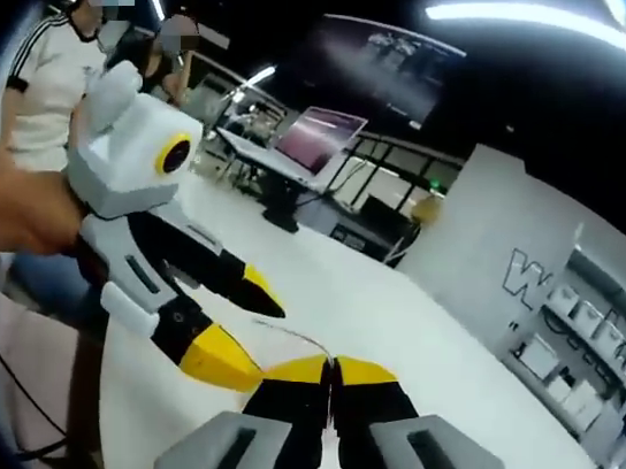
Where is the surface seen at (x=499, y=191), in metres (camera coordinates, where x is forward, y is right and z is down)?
(2.289, 2.258, -0.557)

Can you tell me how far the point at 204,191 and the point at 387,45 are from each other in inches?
28.07

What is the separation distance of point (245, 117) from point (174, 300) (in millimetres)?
5055

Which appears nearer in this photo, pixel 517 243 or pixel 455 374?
pixel 455 374

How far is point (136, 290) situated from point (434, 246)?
3.068 m

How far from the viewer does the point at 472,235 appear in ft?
7.976

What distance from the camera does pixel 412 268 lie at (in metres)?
2.839

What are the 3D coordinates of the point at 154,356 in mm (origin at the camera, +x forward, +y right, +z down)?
(127, -111, 83)

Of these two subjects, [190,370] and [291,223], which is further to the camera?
[291,223]

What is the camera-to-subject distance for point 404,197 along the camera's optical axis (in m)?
3.994

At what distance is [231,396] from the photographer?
139 millimetres

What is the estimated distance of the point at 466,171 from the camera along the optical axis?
2.654m

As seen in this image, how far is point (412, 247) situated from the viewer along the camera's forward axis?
9.539ft

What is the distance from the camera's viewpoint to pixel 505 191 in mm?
2235

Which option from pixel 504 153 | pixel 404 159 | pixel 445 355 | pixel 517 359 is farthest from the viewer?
pixel 404 159

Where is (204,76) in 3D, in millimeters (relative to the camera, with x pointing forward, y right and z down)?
(2755, -1613, -2331)

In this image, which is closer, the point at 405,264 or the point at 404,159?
the point at 405,264

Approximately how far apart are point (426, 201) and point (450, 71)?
2.309 meters

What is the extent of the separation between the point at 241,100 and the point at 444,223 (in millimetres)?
4570

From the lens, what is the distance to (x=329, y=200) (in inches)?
109.87

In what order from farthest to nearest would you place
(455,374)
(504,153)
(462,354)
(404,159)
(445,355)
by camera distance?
(404,159), (504,153), (462,354), (445,355), (455,374)

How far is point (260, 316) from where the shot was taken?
0.818ft

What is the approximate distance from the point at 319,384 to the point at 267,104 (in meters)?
5.445
